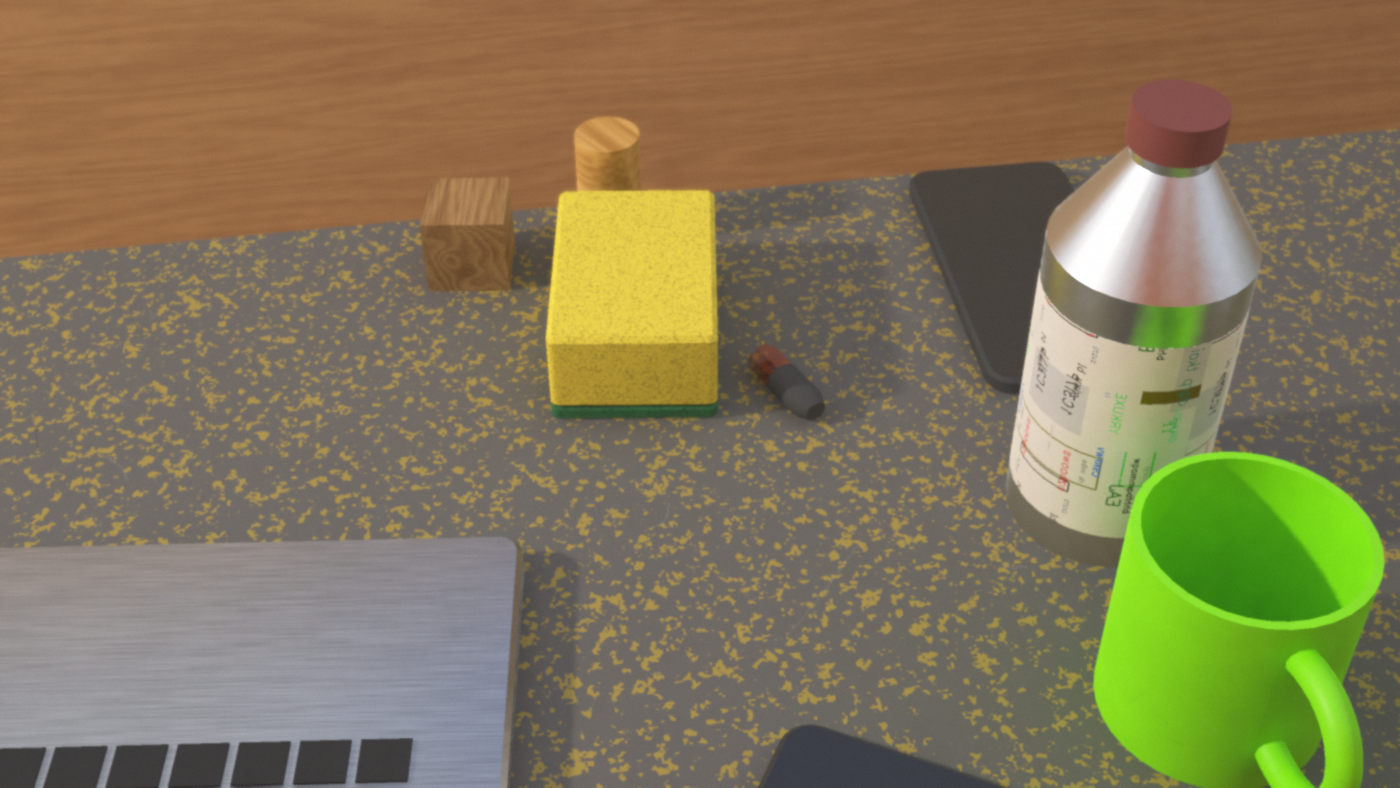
Please report the distance between the lens and the block at pixel column 468, row 234. In cm, please. Tell me briefly. Its depth is about 71.1 cm.
Determine whether the point at column 1067, row 614 is positioned at a distance of less than 40 cm from the camera. Nope
How far away does the sponge at pixel column 634, row 306 sit from the point where this was shot? In cm, please. Tell me briefly. Looks like 65.7 cm.
Relative to the bottle at pixel column 1132, row 325, how far back does the point at column 321, row 430 sit? In cm, please. Tell me briefly. Close to 12.6 cm.
The point at column 377, row 539 and the mug at pixel column 1224, row 667: which is further from the camera? Tell me briefly. The point at column 377, row 539 is further.
